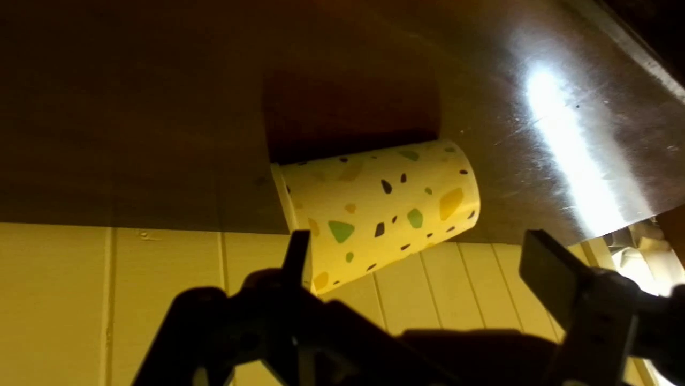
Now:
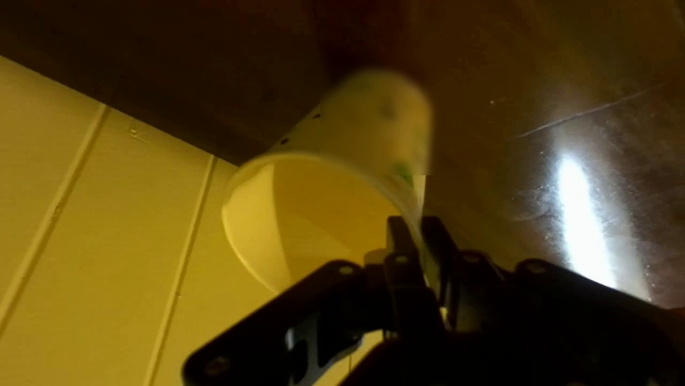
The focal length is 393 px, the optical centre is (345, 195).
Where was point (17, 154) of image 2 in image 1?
[54, 302]
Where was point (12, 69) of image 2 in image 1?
[19, 227]
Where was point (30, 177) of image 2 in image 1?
[72, 317]
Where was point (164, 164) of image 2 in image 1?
[180, 255]
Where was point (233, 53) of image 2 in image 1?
[219, 164]
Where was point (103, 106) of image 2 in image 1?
[109, 228]
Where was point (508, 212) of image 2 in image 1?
[497, 194]
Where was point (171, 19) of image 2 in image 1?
[156, 158]
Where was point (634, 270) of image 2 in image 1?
[621, 198]
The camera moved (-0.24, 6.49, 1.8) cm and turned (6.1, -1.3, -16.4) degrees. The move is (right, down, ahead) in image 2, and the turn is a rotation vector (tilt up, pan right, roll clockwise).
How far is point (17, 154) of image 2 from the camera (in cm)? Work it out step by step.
In image 1: (54, 302)
Lens distortion: small
Without the rotation = (54, 302) rotated by (-6.1, 1.3, 16.4) degrees = (37, 258)
Shift in y = 258 - 154 = 104 px
Pixels from centre = 258 - 195 = 63 px
Depth = (focal length × move down - pixels from centre × move ahead) / shift = (393 × 6.49 - 63 × 1.8) / 104 = (2550.57 - 113.4) / 104 = 2437.17 / 104 = 23.4 cm
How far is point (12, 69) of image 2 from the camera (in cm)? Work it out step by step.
In image 1: (19, 227)
Lens distortion: small
Without the rotation = (19, 227) rotated by (-6.1, 1.3, 16.4) degrees = (31, 177)
Shift in y = 177 - 69 = 108 px
Pixels from centre = 177 - 195 = -18 px
Depth = (focal length × move down - pixels from centre × move ahead) / shift = (393 × 6.49 - (-18) × 1.8) / 108 = (2550.57 - (-32.4)) / 108 = 2582.97 / 108 = 23.9 cm
